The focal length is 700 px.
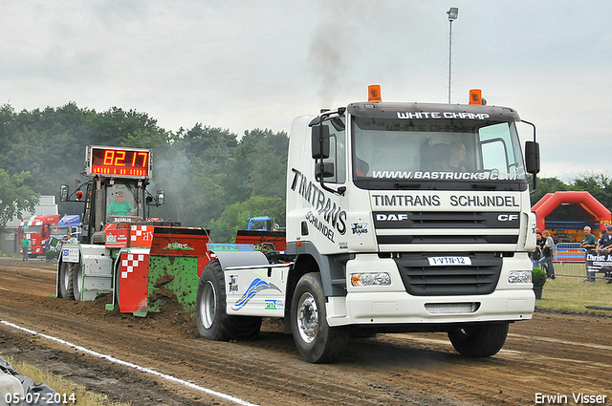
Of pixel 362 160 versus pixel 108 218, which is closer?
pixel 362 160

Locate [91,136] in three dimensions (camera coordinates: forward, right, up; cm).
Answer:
(7738, -2382, 743)

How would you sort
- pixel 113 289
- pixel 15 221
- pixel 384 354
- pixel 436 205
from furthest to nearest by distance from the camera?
pixel 15 221 > pixel 113 289 > pixel 384 354 > pixel 436 205

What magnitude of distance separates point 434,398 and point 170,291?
731cm

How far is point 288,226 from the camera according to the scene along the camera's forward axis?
30.5 ft

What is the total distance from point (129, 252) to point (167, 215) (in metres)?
45.0

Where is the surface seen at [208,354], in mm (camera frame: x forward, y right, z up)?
(8992, -1252, -1961)

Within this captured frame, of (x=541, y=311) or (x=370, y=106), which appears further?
(x=541, y=311)

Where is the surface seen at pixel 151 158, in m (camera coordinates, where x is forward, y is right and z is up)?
(17.62, -3.90, 1.14)

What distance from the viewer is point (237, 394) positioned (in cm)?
657

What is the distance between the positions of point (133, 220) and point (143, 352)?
8754mm

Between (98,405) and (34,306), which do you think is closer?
(98,405)

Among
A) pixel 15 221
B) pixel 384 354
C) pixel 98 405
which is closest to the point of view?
pixel 98 405

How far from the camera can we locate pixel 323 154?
7797mm

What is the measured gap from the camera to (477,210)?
7.74 meters

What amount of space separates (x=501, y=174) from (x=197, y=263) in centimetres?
656

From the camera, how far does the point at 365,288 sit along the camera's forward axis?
295 inches

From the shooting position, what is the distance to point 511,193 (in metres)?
7.88

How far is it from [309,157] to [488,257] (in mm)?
2522

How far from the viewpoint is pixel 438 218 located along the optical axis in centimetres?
764

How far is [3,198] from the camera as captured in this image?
61844 millimetres

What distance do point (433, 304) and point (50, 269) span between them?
96.5 feet

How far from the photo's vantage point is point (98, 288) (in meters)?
15.6
